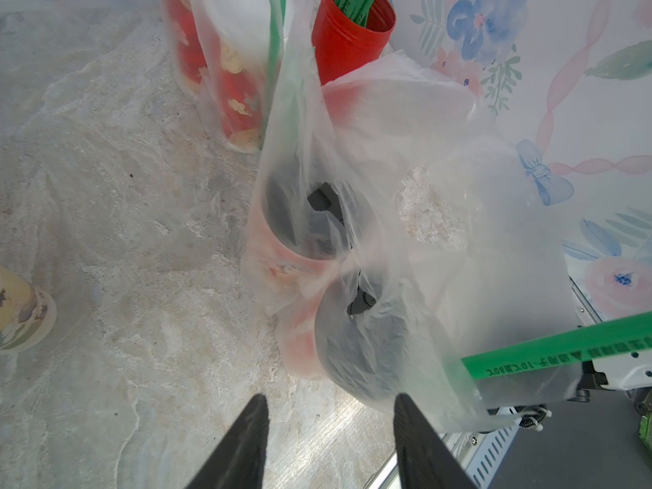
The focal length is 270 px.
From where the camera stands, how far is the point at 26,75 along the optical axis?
344 mm

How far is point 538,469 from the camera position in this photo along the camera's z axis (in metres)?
0.41

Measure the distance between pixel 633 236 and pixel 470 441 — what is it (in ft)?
1.51

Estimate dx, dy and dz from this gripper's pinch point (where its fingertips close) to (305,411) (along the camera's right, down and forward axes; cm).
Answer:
(-2.7, 13.7, 23.3)

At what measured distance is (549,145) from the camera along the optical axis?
0.52 metres

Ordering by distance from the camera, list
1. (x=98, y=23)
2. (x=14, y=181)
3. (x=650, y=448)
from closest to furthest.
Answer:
(x=14, y=181), (x=98, y=23), (x=650, y=448)

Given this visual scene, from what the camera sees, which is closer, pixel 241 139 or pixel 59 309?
pixel 59 309

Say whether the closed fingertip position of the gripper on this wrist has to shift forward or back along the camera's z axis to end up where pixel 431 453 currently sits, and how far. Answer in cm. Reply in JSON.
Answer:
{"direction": "back", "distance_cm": 2.9}

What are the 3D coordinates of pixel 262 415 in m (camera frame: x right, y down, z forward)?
(-0.020, 0.050, 0.085)

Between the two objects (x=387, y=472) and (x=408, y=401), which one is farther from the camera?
(x=387, y=472)

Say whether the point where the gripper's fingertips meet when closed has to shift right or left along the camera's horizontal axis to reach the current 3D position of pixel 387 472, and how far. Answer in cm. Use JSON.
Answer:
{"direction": "right", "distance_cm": 7.4}

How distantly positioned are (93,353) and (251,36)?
0.32m

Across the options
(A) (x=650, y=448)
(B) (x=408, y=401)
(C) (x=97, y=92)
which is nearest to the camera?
(B) (x=408, y=401)

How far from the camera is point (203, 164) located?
384 mm

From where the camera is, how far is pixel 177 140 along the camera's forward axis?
0.38 meters

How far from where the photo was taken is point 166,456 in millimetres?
272

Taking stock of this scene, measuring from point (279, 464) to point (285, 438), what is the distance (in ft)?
0.08

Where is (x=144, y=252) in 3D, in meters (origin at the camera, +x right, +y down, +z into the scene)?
(-0.209, 0.009, 0.325)

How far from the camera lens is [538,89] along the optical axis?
0.50 meters

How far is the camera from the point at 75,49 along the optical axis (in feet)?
1.23

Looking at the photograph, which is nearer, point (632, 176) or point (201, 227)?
point (201, 227)

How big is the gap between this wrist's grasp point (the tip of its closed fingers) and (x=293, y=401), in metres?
0.27

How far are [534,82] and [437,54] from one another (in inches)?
8.54

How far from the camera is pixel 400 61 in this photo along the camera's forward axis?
20.0 centimetres

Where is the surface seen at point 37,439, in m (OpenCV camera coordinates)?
(-0.254, 0.161, 0.247)

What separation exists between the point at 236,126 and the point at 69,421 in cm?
33.5

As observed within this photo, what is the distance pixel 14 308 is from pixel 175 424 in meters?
0.17
